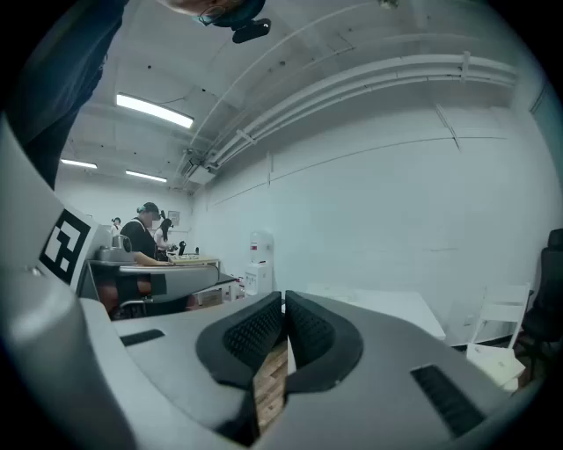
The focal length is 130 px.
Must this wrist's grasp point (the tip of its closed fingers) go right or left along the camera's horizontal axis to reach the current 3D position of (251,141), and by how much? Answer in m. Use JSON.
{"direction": "left", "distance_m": 0.484}

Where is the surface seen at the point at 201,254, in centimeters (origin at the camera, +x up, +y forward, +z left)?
(-93.4, 370.4, 248.7)

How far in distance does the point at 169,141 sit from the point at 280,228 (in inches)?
131.59

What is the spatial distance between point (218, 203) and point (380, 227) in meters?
3.380

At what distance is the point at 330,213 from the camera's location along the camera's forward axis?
145.4cm

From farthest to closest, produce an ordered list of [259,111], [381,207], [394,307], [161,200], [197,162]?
[161,200], [197,162], [259,111], [381,207], [394,307]

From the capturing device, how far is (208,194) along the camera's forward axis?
3.734 meters

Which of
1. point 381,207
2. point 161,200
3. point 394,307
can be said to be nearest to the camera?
point 394,307

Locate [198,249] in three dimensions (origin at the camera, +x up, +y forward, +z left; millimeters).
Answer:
(-808, 3869, 2723)

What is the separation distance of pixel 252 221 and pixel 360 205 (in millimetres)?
1699

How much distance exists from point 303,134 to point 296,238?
1574mm

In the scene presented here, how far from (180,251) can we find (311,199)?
11.917 feet

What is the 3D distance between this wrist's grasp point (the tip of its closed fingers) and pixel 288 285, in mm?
1773

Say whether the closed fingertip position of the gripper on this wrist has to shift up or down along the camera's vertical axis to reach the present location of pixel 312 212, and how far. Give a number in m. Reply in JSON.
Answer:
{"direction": "up", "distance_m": 0.201}

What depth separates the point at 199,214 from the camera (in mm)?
4157

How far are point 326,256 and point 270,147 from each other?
205.2 centimetres

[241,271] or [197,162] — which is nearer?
[241,271]

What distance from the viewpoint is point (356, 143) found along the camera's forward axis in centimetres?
130.0

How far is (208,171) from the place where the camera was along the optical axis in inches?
116.59

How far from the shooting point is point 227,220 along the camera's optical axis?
2.841m

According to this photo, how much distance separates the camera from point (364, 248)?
1.192m

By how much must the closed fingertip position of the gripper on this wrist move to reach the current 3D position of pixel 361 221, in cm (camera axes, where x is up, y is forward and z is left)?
(7.8, 113.4, -81.4)

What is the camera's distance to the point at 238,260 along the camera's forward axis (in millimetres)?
2442

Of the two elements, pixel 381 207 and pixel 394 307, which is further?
pixel 381 207

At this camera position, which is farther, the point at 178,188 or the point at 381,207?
the point at 178,188

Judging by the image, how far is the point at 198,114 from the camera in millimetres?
1876

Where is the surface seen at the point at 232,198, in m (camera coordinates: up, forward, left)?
(0.577, 2.787, 1.085)
